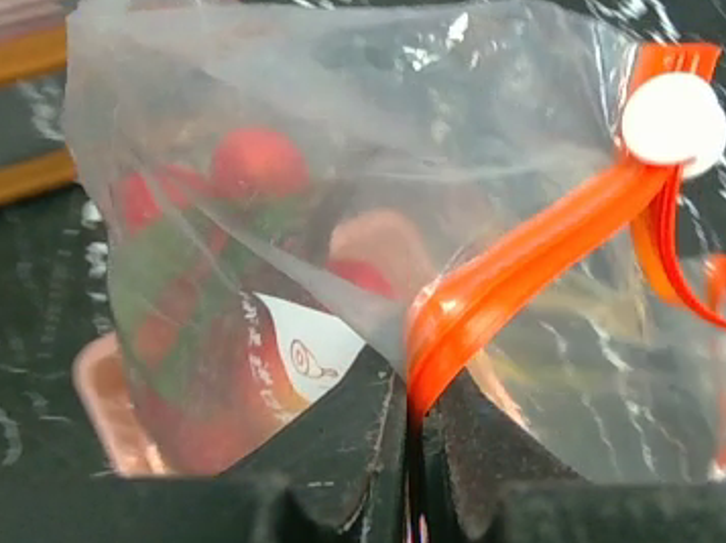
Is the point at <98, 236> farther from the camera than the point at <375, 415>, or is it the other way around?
the point at <98, 236>
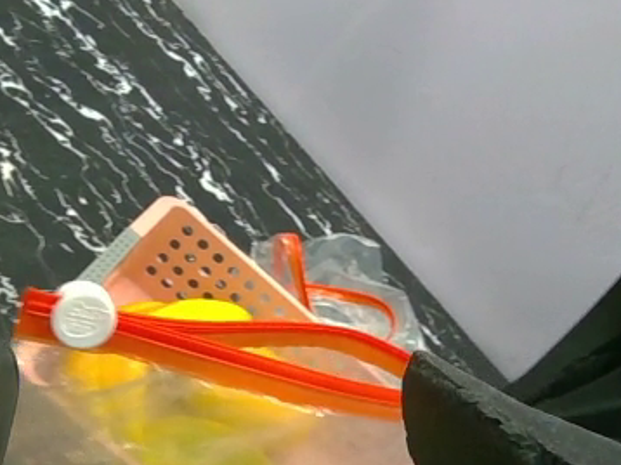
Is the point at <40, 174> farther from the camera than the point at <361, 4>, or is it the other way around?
the point at <361, 4>
